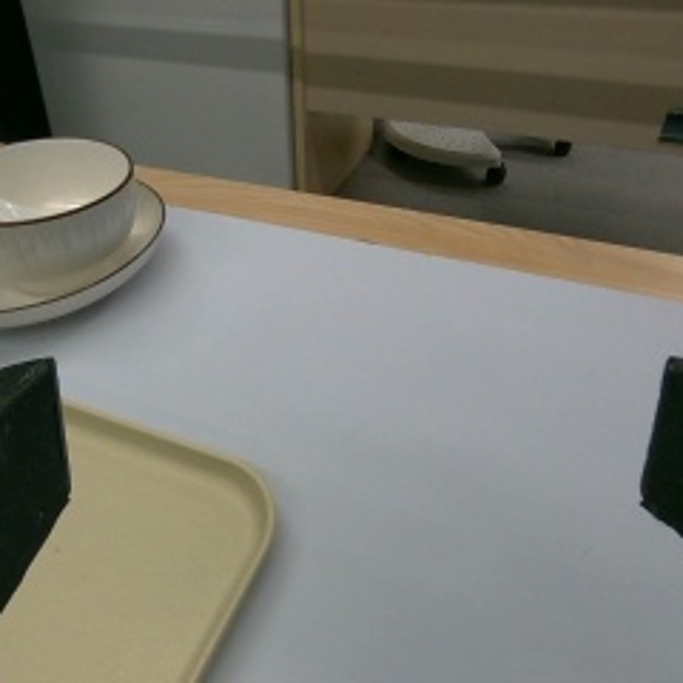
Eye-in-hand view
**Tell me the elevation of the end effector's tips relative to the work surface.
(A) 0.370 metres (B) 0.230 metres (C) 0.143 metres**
C

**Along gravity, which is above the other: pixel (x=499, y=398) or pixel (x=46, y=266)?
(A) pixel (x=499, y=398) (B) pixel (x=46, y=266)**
B

